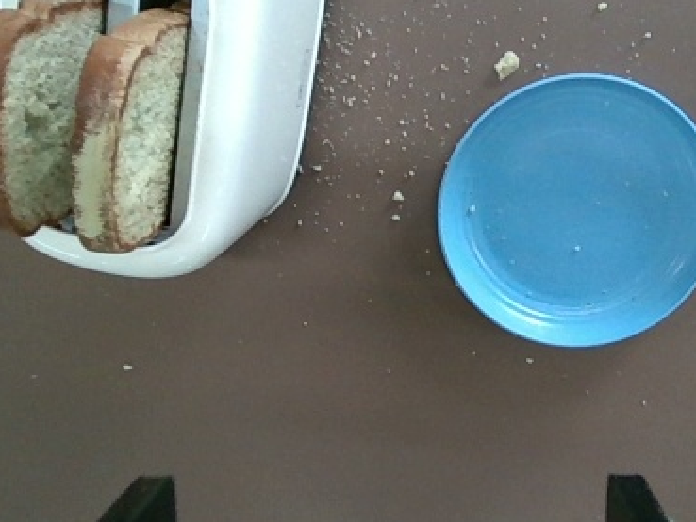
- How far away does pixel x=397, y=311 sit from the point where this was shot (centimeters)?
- Roughly 56.2 centimeters.
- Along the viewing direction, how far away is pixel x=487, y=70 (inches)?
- About 19.4 inches from the camera.
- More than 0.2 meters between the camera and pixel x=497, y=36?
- Yes
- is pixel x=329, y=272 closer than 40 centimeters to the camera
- No
